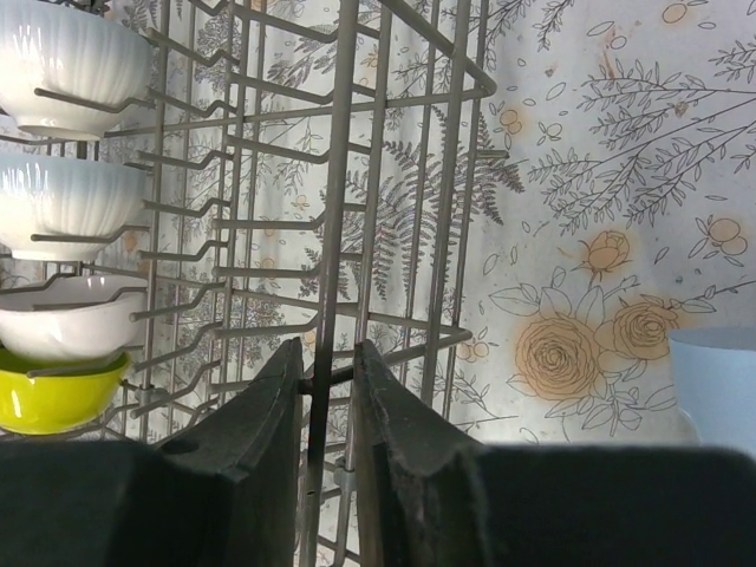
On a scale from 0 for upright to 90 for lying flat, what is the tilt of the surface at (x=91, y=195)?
14°
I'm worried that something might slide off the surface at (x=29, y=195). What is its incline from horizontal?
45°
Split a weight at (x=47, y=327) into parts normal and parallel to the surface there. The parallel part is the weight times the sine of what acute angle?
38°
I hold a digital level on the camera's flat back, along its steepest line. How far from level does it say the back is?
30°
